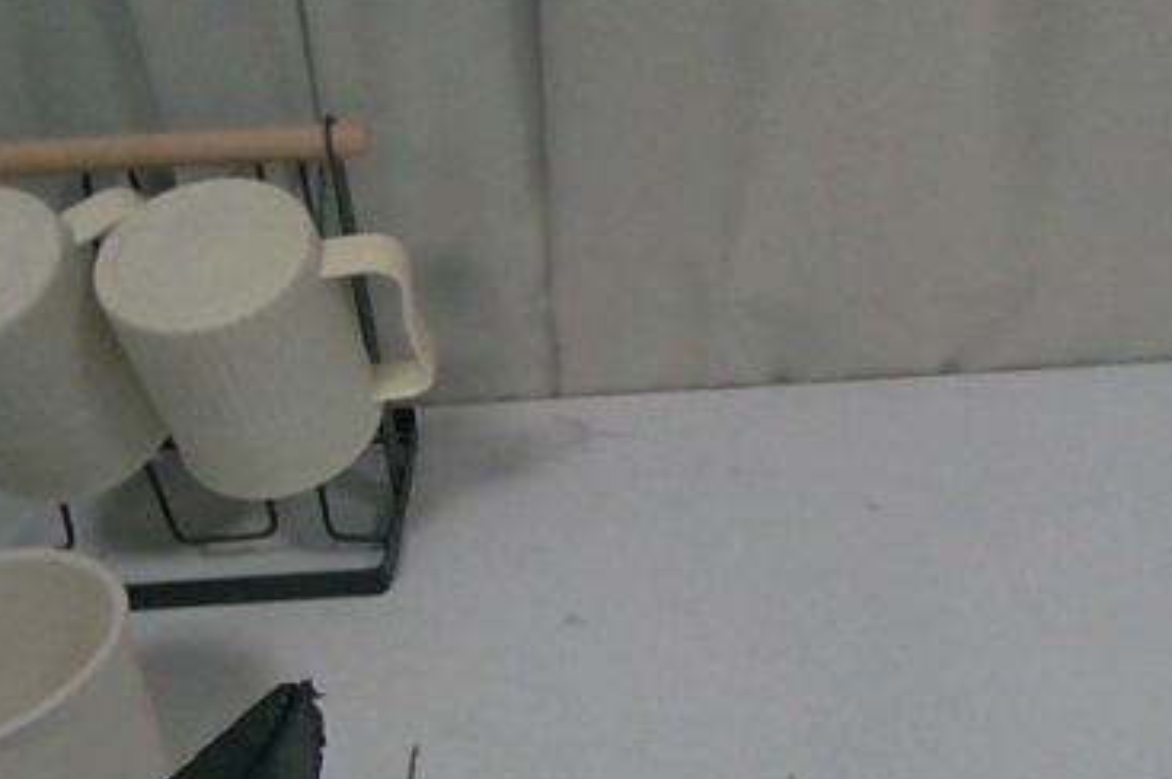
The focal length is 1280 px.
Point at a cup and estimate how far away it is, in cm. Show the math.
Position in the image: (218, 285)
Endpoints: (202, 183), (350, 462)
Size in pixels = √((350 − 202)² + (462 − 183)²) = 316 px
Physical size ≈ 11.6 cm
Distance = focal length × physical size ÷ size in pixels = 1280 × 11.6 ÷ 316 = 47.0 cm
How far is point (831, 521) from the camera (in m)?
0.569
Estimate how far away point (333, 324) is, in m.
0.455
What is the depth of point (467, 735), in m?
0.460
